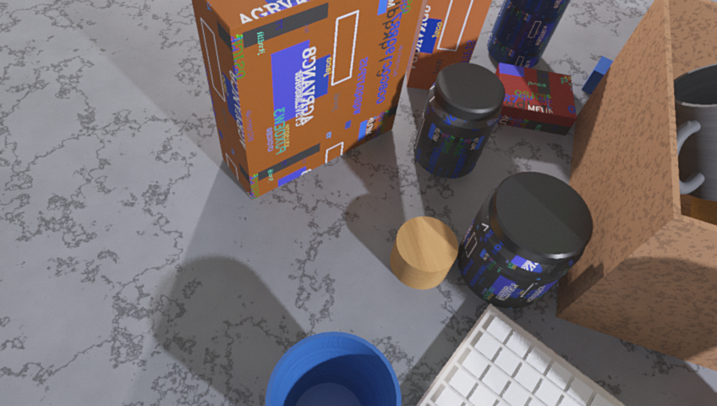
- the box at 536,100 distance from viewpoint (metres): 0.560
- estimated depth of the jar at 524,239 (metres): 0.374
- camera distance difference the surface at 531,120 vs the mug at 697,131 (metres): 0.185
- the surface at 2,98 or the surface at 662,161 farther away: surface at 2,98
